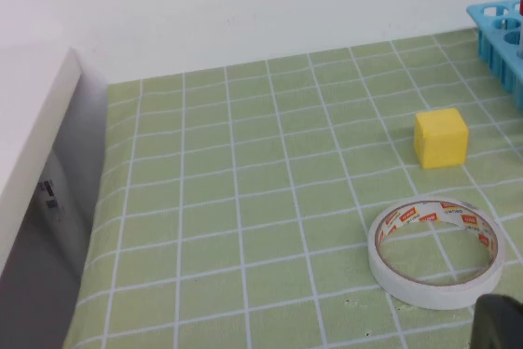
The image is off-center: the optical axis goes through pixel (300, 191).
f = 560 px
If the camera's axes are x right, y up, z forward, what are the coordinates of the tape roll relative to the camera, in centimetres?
8.5, -7.2, 40.1

